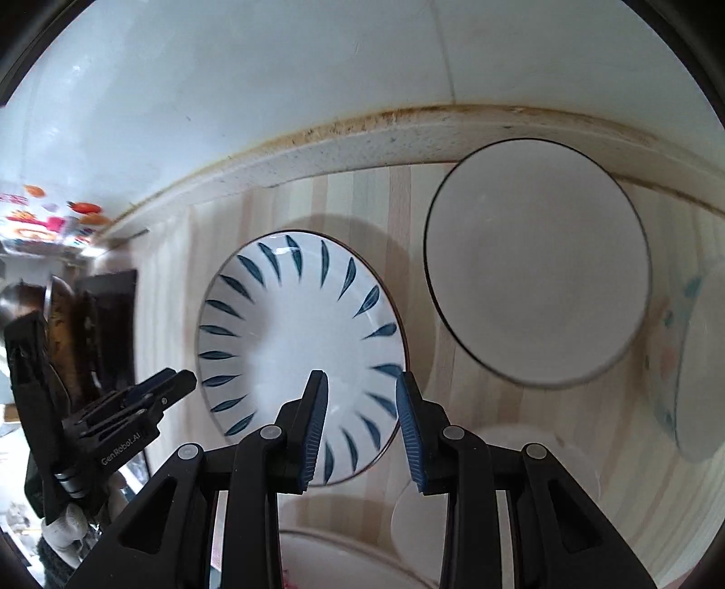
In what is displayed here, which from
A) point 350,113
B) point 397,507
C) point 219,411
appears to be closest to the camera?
point 350,113

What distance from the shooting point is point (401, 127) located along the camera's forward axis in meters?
0.135

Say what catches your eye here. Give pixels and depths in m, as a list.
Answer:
- blue-leaf plate [295, 326]: 0.211 m
- white bowl [539, 263]: 0.151 m

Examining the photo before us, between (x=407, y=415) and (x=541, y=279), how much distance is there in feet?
0.421

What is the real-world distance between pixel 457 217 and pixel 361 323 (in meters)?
0.094

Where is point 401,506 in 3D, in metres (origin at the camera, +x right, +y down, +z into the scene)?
(0.031, 0.156, 0.174)

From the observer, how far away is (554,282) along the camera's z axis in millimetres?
147

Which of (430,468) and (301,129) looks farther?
(301,129)

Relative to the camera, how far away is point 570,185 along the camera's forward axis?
130mm

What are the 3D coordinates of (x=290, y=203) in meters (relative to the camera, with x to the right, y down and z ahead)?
(-0.059, -0.085, 0.216)

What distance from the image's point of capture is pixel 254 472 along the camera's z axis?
0.056m

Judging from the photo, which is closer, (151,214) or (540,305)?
(540,305)

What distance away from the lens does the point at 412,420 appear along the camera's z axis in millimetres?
84

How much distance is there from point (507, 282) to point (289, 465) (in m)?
0.157

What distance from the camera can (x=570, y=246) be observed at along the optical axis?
14.3cm

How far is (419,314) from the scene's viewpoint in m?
0.178

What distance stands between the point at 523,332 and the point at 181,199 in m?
0.326

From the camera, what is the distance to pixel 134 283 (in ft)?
1.086
